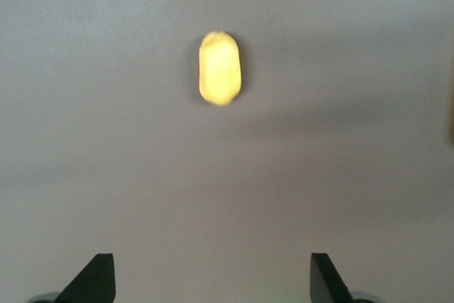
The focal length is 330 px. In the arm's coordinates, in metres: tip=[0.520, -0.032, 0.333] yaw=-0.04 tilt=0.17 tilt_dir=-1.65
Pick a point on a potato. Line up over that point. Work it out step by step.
Potato: at (218, 68)
Where the gripper would land: (228, 134)
Error right in the picture ~ -0.008 m
Error up in the picture ~ 0.094 m
Picture right, in the arm's axes = (cos(yaw), sin(yaw)) = (cos(-0.04), sin(-0.04)) = (0.999, -0.040)
Picture up, in the arm's axes = (-sin(yaw), cos(yaw)) = (0.040, 0.999)
Move = error right * picture right + error up * picture up = -0.008 * (0.999, -0.040) + 0.094 * (0.040, 0.999) = (-0.004, 0.094) m
Goal = tip + move = (0.520, -0.032) + (-0.004, 0.094) = (0.516, 0.062) m
Distance to move = sqrt((-0.004)**2 + 0.094**2) = 0.094 m
Already lined up (within 0.02 m)? 0.094 >= 0.02, so no
